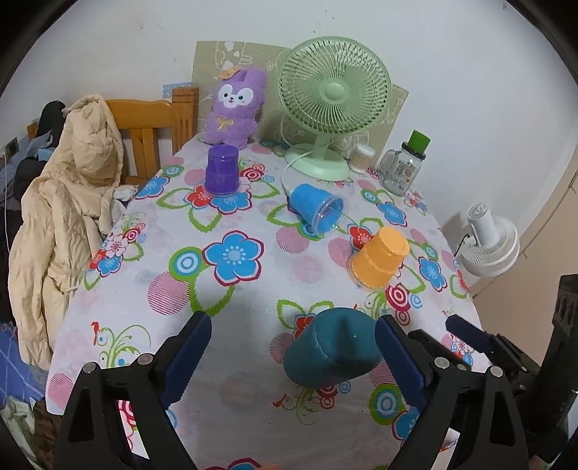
(1) How long is the blue cup at column 320, row 208 in reality (centimetres)? Roughly is fine. Write numbers in words.
Solution: Nine centimetres
(2) From the camera's point of view, is the green lid or the green fan farther away?
Solution: The green lid
(3) depth of the blue cup at column 320, row 208
Give it in centimetres. Roughly is fine. Write numbers in words.
Solution: Thirty-two centimetres
(4) the blue cup at column 320, row 208 how wide
Give it in centimetres. Roughly is fine. Write numbers in words.
Solution: Six centimetres
